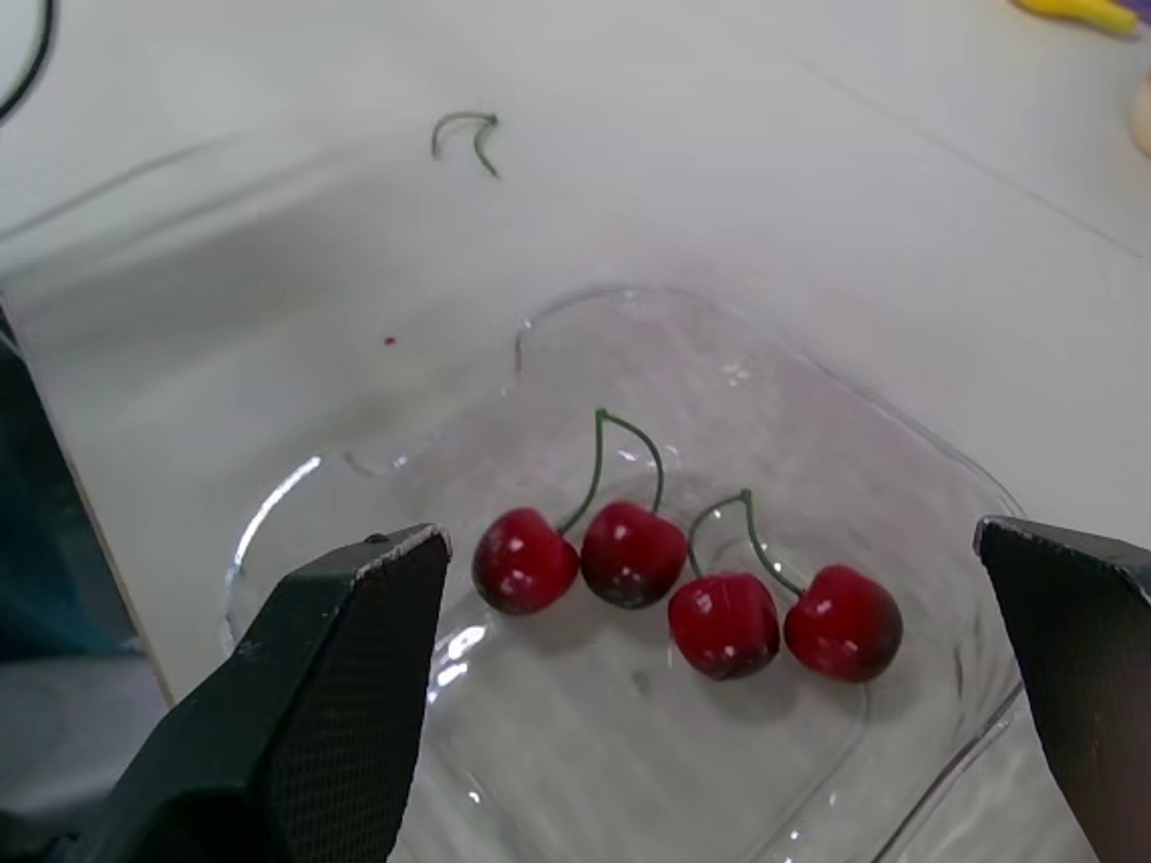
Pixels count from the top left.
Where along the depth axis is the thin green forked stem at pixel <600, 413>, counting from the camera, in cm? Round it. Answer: Around 29 centimetres
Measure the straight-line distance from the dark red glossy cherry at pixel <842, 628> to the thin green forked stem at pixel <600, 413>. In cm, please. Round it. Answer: Around 12 centimetres
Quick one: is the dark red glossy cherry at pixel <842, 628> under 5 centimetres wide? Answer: Yes
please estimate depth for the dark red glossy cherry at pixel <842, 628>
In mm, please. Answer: Around 214 millimetres
